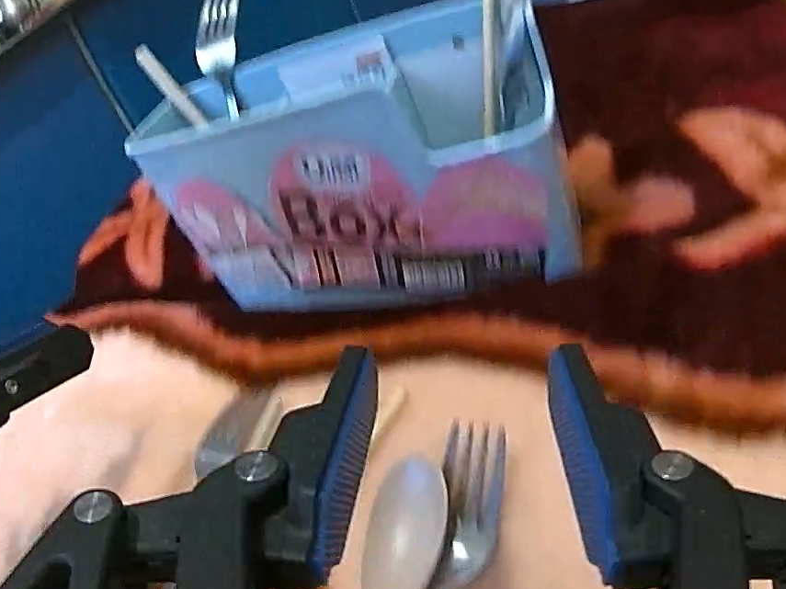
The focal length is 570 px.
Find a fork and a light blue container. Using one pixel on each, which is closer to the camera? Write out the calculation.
Fork: pixel (474, 481), depth ~ 16.6 cm
Light blue container: pixel (357, 191), depth ~ 21.6 cm
Depths: 16.6 < 21.6
Answer: fork
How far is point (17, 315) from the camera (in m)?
0.604
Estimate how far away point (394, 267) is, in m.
0.241
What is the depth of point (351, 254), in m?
0.240
